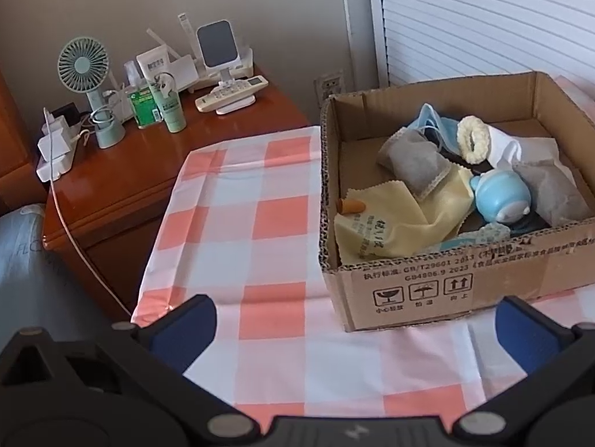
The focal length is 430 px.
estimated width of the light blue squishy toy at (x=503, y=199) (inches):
1.8
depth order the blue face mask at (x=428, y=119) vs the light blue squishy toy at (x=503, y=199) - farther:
blue face mask
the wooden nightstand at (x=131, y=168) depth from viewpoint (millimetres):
639
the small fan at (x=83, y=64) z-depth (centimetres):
63.0
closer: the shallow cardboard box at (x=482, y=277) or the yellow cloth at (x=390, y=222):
shallow cardboard box
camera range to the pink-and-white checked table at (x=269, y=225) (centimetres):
41.8
